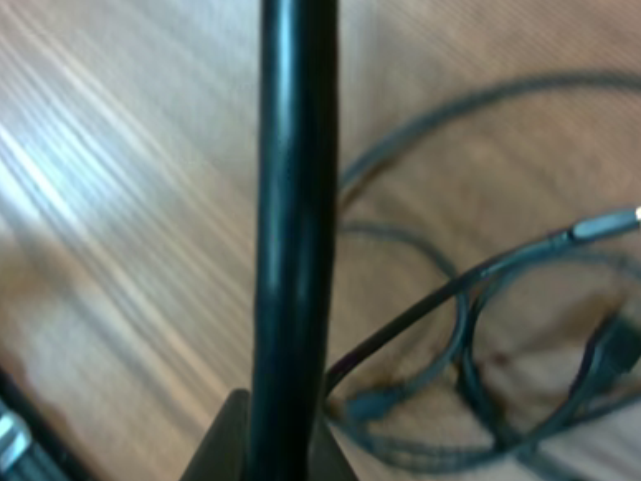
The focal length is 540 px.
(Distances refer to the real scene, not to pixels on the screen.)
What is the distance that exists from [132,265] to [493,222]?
0.215 meters

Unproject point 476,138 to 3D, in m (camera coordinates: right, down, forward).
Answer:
(0.077, -0.051, 0.271)

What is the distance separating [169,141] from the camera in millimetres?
314

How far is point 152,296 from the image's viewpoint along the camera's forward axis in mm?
334

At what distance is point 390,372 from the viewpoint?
30.1cm

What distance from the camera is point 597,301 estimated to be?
269mm

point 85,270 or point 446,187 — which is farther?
point 85,270

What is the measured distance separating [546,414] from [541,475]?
0.033 metres

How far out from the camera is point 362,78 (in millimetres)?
281

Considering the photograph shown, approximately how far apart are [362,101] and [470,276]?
10.6 cm

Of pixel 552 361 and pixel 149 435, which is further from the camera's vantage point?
pixel 149 435

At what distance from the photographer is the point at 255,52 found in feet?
0.960

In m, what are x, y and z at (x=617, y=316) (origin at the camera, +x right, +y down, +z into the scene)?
(0.139, 0.036, 0.267)

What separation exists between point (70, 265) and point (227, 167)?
13.5cm

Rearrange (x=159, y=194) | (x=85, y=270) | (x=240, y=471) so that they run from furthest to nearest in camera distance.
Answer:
1. (x=85, y=270)
2. (x=159, y=194)
3. (x=240, y=471)

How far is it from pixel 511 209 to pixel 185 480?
0.788 feet

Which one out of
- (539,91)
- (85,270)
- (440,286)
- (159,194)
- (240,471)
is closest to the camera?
(240,471)

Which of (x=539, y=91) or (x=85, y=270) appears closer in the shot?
(x=539, y=91)

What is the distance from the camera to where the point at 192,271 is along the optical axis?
324 millimetres

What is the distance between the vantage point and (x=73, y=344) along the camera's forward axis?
35.7 cm

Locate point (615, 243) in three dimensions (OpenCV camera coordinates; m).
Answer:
(0.137, 0.001, 0.263)

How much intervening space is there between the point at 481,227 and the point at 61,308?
0.900ft

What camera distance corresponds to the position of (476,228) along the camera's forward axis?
0.912 feet
